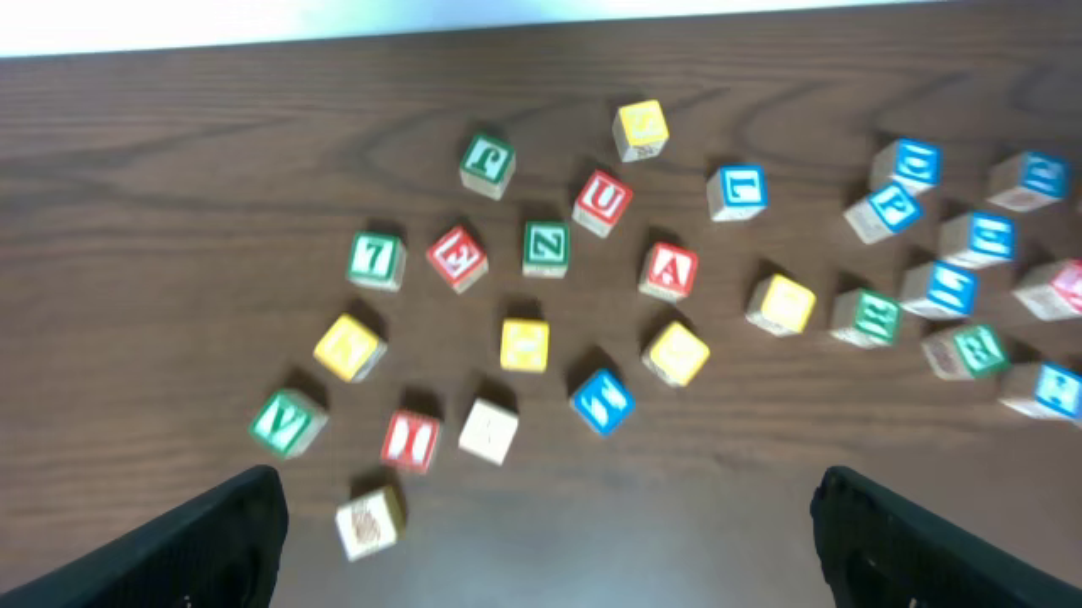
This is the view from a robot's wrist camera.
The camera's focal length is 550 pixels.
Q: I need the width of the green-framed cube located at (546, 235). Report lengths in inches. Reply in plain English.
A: The real width of the green-framed cube located at (546, 235) is roughly 1.2 in.
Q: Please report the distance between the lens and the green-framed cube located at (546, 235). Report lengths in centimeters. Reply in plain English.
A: From the viewpoint of this photo, the green-framed cube located at (546, 235) is 36.9 cm away.
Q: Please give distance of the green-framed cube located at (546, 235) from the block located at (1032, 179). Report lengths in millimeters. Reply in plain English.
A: The real-world distance between the green-framed cube located at (546, 235) and the block located at (1032, 179) is approximately 356 mm.
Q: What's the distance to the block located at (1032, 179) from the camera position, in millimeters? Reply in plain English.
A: In this image, the depth of the block located at (1032, 179) is roughly 395 mm.
